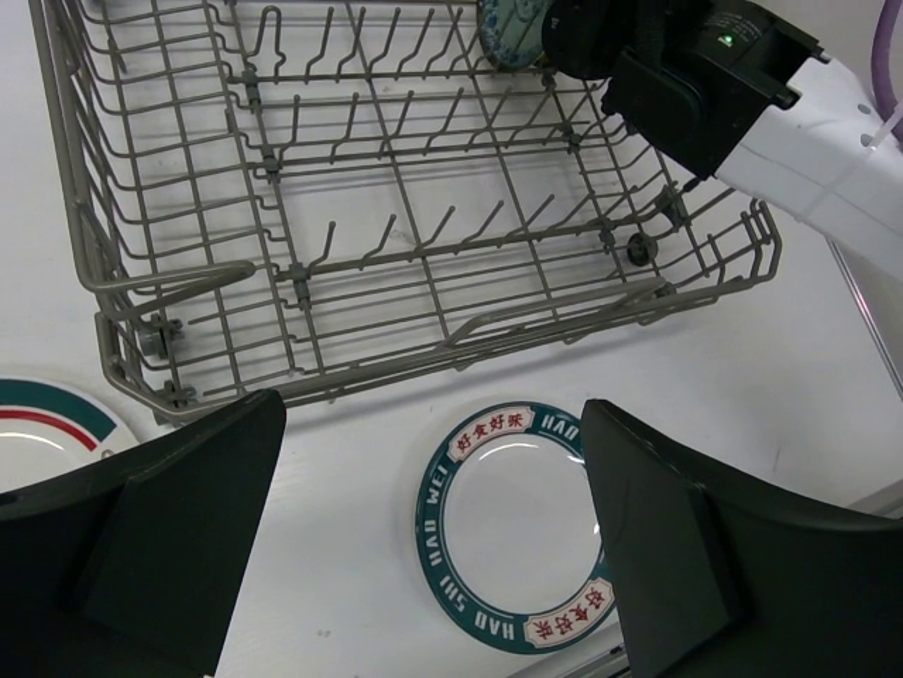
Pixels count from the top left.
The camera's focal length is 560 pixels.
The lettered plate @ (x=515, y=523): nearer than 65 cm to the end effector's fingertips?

yes

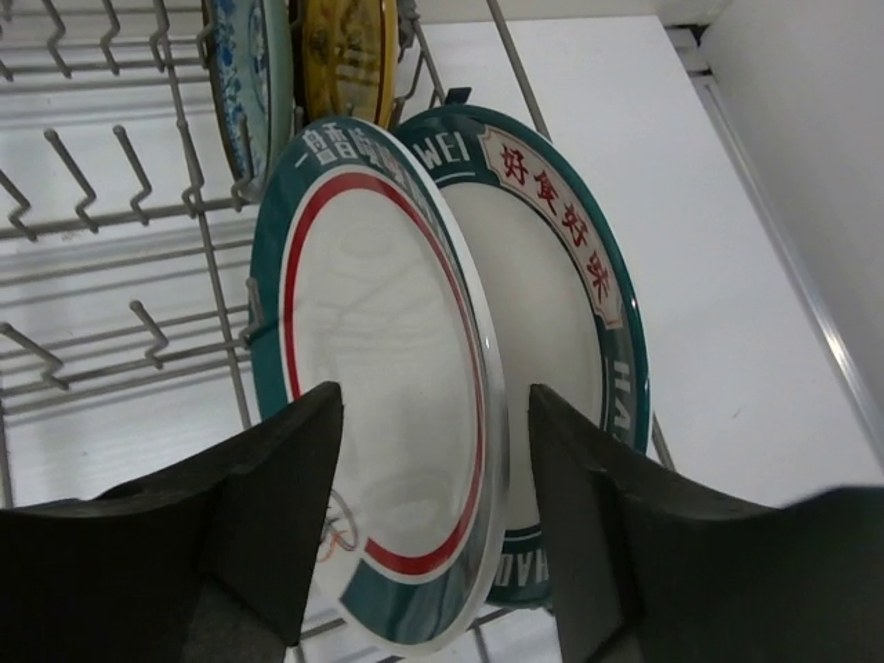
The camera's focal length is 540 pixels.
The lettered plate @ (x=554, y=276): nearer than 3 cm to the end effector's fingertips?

no

